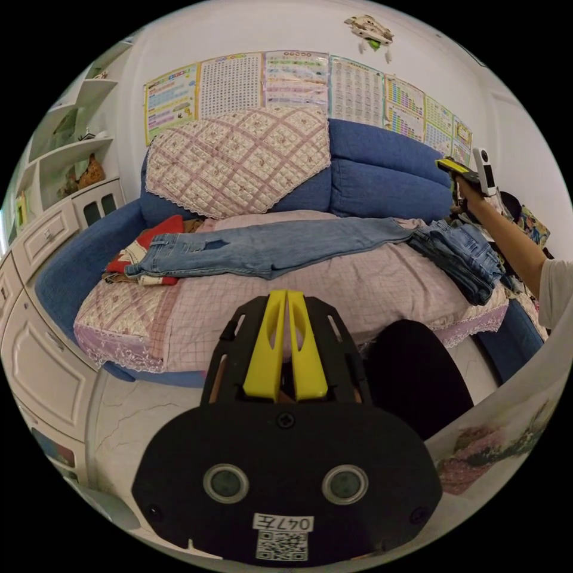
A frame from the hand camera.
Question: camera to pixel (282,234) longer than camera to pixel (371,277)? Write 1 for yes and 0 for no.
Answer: 1

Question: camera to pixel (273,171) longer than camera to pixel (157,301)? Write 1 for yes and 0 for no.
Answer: 1

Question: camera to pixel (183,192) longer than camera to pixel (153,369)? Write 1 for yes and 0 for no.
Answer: 1

